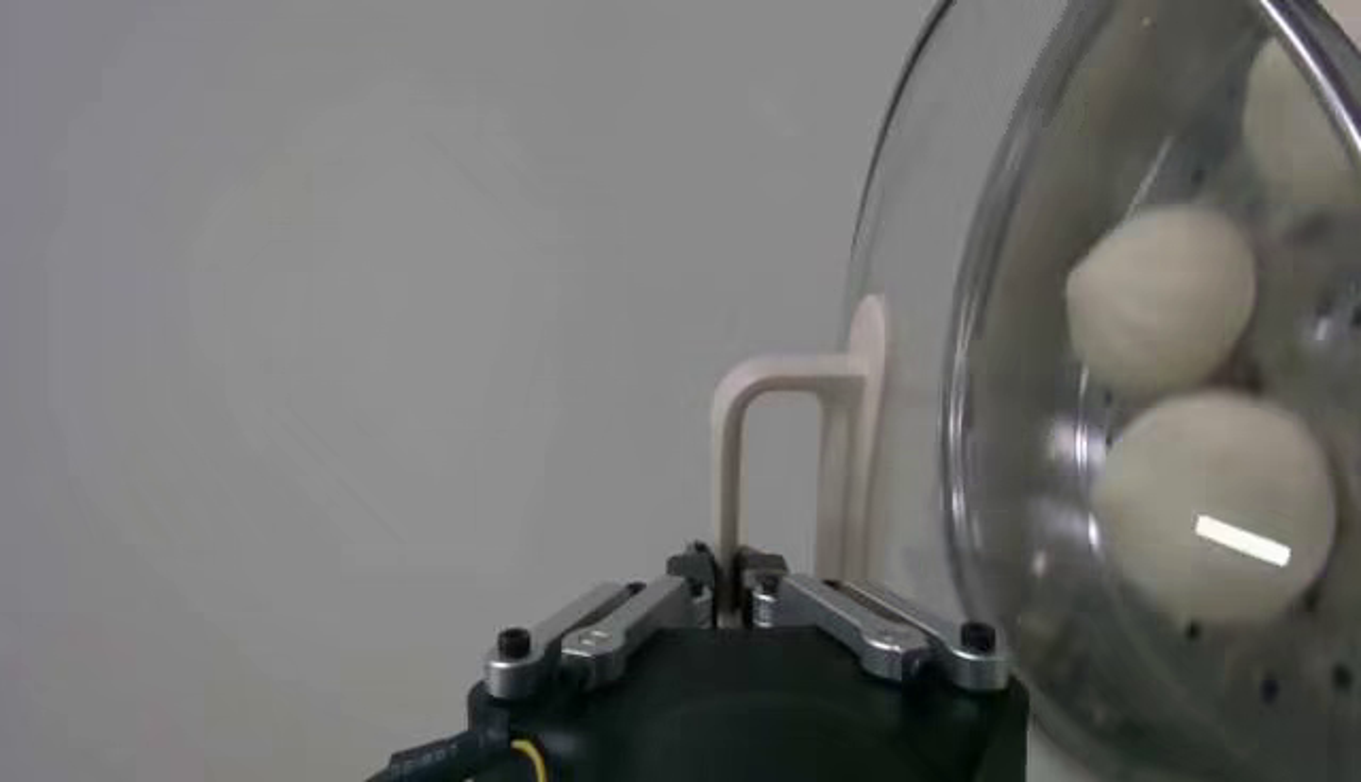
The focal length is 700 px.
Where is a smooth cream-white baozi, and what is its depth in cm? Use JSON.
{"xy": [1160, 294], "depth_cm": 26.4}
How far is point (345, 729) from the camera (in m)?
0.610
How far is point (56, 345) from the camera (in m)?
0.534
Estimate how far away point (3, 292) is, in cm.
52.5
